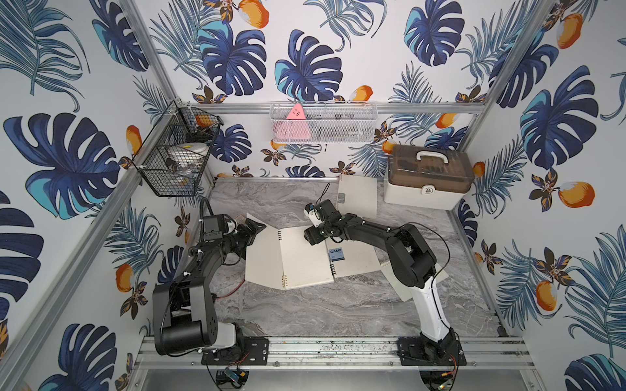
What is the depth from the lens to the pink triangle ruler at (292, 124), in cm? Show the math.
True span ≈ 11.4 cm
Opposite edges: (292, 108), (292, 140)
Apparent span = 140 − 108 = 32 px
Focal length ≈ 240 px
Depth = focal length × true span ÷ apparent span = 240 × 11.4 ÷ 32 = 85.5 cm
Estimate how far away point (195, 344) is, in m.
0.434
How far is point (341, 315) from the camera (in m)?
0.835
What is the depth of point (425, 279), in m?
0.594
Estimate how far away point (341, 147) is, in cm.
112.9
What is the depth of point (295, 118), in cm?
92.1
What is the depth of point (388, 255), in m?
0.589
